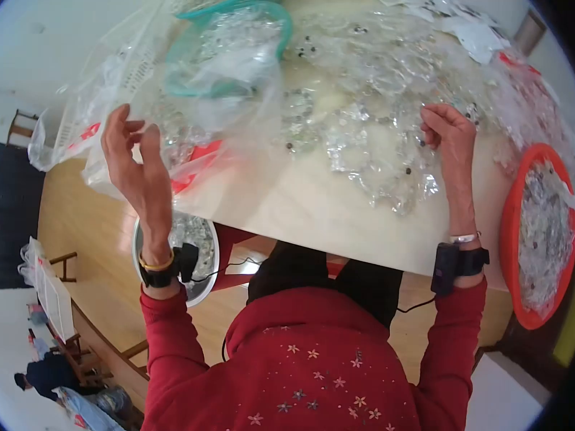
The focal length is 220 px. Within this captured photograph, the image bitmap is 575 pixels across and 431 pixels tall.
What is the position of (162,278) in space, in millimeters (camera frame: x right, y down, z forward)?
(-175, 91, 267)

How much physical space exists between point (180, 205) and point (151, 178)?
0.180m

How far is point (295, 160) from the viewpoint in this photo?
32.8 cm

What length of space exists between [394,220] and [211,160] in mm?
275

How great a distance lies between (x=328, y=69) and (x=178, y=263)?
15.36 inches

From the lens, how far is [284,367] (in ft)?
0.749

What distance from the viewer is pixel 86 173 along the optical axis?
216 millimetres

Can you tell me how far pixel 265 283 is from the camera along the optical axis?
1.765ft

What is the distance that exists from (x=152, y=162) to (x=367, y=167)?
0.271 metres

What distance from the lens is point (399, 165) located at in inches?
11.29

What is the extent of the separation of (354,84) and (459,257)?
29.3 centimetres

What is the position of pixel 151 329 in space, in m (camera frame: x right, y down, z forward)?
(-0.203, 0.176, 0.258)

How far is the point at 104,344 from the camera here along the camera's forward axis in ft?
2.660

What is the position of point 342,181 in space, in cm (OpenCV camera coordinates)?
(8.0, -4.8, 31.2)

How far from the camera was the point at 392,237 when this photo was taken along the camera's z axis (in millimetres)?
297

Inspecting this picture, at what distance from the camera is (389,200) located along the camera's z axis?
296 mm

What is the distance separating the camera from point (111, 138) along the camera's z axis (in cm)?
15.3
